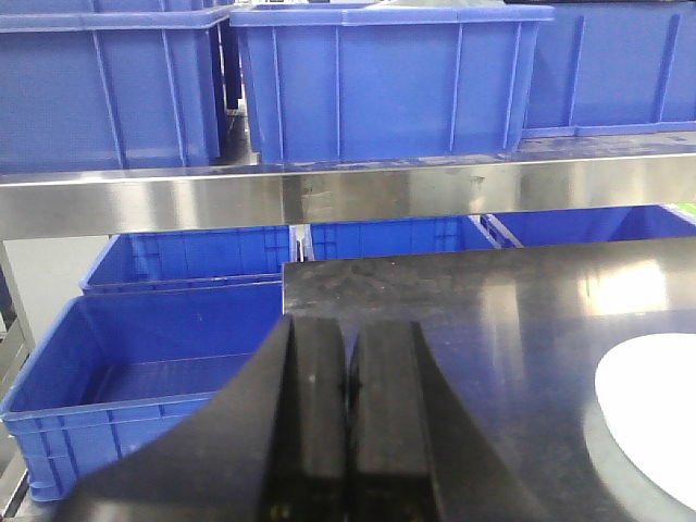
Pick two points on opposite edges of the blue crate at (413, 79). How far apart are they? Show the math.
Actual span ≈ 32.9 cm
Opposite edges: (244, 85), (529, 76)
Span in pixels = √((529 − 244)² + (85 − 76)²) = 285 px
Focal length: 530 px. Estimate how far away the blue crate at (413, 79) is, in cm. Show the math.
Depth = focal length × actual span ÷ span in pixels = 530 × 32.9 ÷ 285 = 61.2 cm
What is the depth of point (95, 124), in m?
0.568
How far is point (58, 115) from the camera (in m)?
0.560
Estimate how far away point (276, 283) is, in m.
1.102
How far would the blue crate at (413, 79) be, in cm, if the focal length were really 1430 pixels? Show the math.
Depth = focal length × actual span ÷ span in pixels = 1430 × 32.9 ÷ 285 = 165.1 cm
